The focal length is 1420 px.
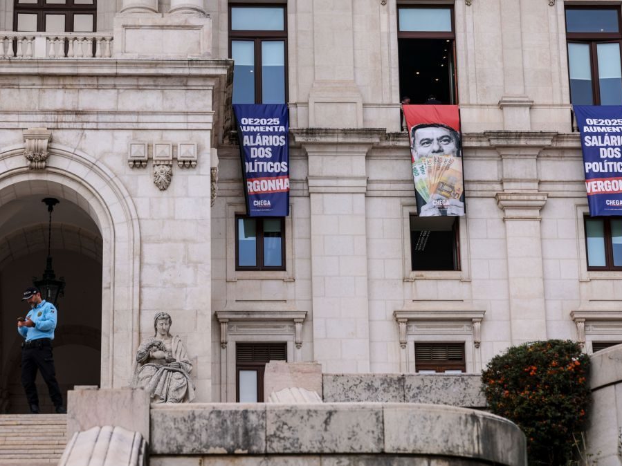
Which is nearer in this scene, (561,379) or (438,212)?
(561,379)

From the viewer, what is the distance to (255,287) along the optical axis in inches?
1375

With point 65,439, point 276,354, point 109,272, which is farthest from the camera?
point 276,354

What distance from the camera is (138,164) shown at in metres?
30.0

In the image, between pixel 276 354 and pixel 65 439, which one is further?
pixel 276 354

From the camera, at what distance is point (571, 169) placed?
36.3 m

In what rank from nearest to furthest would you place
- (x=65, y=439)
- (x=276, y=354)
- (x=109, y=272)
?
(x=65, y=439)
(x=109, y=272)
(x=276, y=354)

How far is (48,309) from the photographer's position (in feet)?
88.9

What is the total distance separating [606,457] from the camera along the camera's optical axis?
24757mm

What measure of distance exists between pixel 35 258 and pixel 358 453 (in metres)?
21.3

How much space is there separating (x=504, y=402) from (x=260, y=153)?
38.8 feet

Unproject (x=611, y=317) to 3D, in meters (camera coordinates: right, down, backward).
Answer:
(7.39, 2.08, -34.94)

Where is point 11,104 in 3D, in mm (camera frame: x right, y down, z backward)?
(-6380, -2733, -30238)

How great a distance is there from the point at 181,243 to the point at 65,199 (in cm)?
356

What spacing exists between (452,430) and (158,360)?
919cm

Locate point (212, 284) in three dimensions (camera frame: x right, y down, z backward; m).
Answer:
(-2.42, 1.26, -34.71)

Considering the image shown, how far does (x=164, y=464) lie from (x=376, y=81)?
19.4 m

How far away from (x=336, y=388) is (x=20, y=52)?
10340mm

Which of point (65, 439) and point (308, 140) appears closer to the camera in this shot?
point (65, 439)

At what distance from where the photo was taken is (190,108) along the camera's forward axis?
30.4 meters

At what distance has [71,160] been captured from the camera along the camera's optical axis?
3006cm

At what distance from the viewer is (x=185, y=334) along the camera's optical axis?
28.7 meters

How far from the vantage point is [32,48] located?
30646 millimetres
